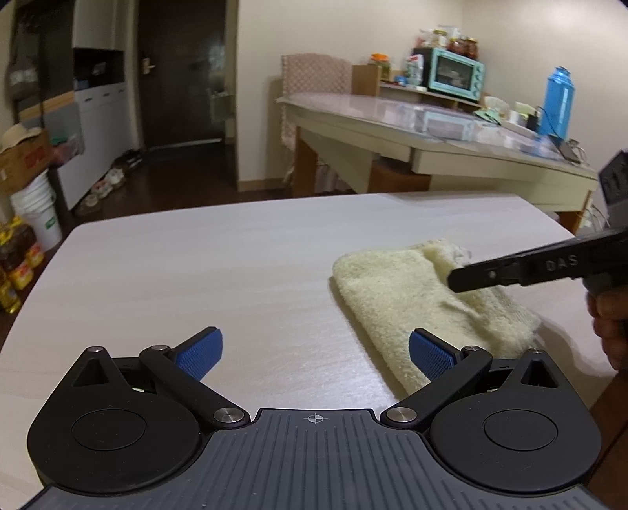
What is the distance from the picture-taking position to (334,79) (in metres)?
1.488

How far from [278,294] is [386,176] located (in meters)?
0.315

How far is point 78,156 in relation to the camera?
1.480m

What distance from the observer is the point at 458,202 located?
16.39 inches

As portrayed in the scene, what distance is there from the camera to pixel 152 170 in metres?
2.275

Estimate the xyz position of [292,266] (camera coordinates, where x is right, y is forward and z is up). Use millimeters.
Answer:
(-20, 265, -7)

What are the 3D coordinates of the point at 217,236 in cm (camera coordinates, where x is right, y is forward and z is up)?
(-10.4, 30.0, 2.4)

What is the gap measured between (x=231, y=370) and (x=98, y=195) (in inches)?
89.12

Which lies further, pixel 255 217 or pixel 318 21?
pixel 318 21

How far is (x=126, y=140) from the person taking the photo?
236.0cm

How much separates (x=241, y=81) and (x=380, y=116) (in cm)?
135.8

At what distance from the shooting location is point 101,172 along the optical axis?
189.9cm

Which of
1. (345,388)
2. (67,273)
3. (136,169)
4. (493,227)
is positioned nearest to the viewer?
(345,388)

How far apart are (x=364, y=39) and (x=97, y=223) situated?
1.839 m

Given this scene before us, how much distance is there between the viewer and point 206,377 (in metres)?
0.167

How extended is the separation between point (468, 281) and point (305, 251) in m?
0.154

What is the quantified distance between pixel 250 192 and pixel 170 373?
75.29 inches

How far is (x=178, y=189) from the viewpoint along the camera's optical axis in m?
1.912

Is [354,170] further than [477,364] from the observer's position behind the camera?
Yes

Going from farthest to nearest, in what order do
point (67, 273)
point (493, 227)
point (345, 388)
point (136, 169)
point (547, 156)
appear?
point (136, 169) > point (547, 156) > point (493, 227) > point (67, 273) > point (345, 388)

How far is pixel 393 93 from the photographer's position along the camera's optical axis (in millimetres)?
1581

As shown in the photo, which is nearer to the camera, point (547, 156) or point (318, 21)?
point (547, 156)

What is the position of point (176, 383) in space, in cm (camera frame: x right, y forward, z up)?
(-4.0, 7.2, -3.6)
